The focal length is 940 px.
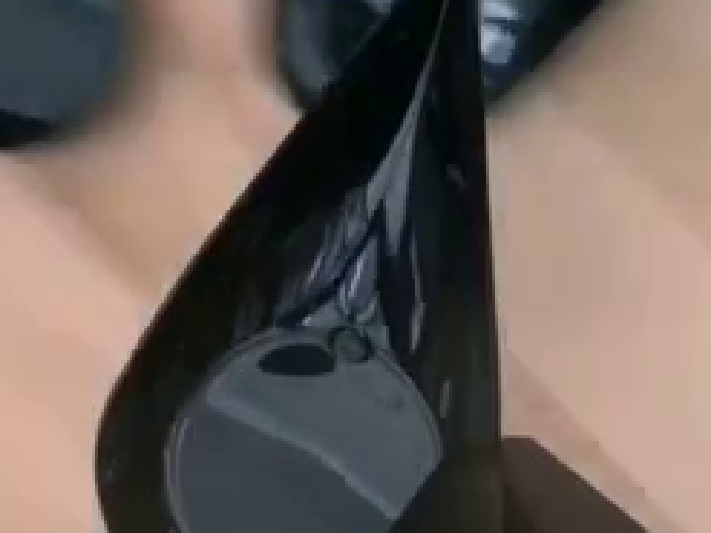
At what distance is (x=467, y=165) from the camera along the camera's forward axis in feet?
0.397

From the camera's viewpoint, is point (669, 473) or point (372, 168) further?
point (669, 473)

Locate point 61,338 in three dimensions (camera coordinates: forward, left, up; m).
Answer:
(0.222, 0.068, -0.017)

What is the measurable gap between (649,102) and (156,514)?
106mm

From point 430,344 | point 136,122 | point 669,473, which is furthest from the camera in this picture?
point 136,122

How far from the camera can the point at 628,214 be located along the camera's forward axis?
0.550 feet

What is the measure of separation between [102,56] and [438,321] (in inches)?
4.13

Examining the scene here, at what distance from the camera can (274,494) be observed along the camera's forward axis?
0.397ft

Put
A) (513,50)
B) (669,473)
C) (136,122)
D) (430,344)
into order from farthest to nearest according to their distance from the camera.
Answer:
1. (136,122)
2. (669,473)
3. (513,50)
4. (430,344)

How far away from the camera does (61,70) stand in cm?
19.1

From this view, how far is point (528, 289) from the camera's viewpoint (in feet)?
0.584

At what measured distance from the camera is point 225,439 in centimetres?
12.1

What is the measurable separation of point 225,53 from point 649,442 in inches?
4.44

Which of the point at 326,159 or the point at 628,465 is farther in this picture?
the point at 628,465

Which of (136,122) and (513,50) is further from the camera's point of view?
(136,122)

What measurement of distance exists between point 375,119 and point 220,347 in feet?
0.115

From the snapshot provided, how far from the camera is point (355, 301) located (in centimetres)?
11.9

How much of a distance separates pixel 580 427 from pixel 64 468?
12.8 cm

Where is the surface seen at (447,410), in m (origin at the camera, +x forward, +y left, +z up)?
(0.118, -0.012, -0.018)

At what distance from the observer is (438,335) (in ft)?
0.390

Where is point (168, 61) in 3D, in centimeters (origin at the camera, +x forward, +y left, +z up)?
(19.5, 3.8, 4.1)

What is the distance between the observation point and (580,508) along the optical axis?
0.082 m

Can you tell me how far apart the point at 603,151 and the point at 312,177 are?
69 mm
